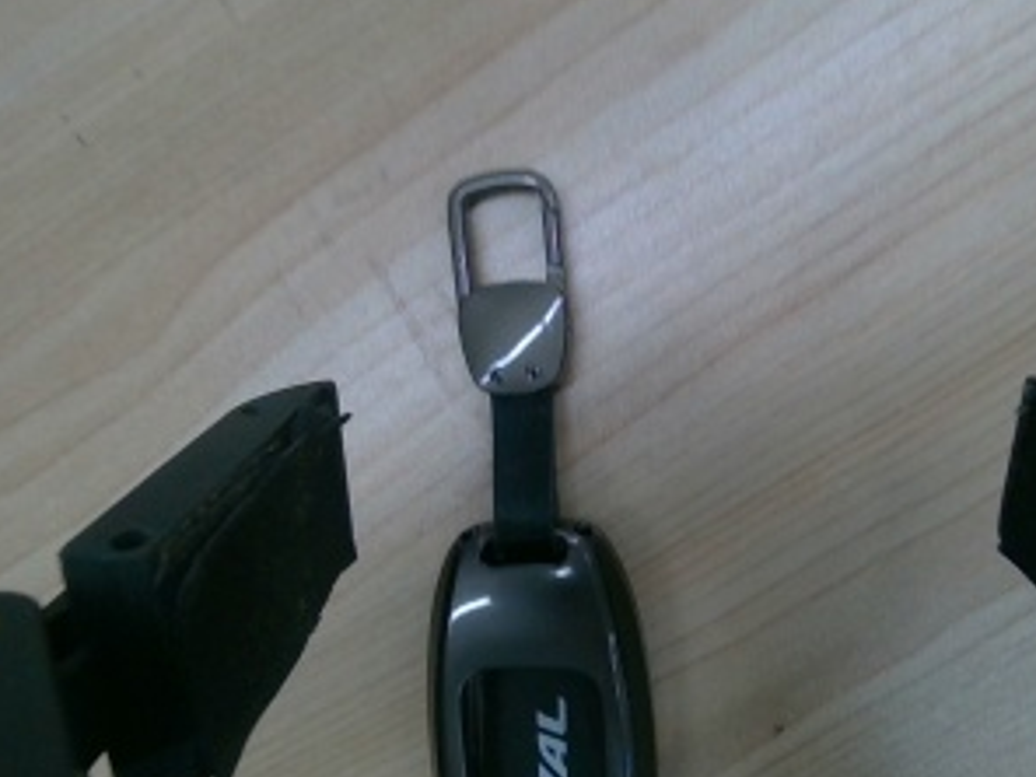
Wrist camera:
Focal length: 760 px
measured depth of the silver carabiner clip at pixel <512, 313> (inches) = 5.6
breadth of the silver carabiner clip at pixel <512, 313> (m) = 0.021
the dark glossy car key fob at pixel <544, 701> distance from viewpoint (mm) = 136
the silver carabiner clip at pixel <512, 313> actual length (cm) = 4.3
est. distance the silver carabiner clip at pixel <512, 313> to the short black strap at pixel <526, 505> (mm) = 36
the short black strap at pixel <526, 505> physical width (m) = 0.011
